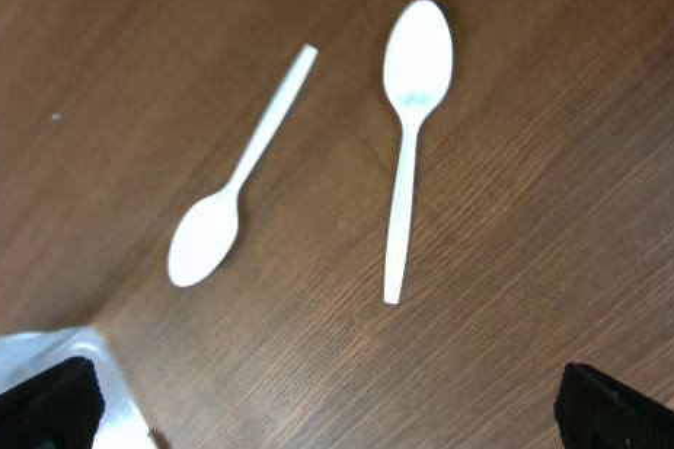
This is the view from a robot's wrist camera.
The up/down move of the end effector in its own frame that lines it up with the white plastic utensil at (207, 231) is 0.07 metres down.
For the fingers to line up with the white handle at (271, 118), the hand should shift 0.04 metres to the left.
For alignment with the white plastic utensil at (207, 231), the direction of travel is left.
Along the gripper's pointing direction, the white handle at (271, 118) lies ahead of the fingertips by 0.22 metres.
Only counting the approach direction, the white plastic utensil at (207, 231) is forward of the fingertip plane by 0.19 metres.
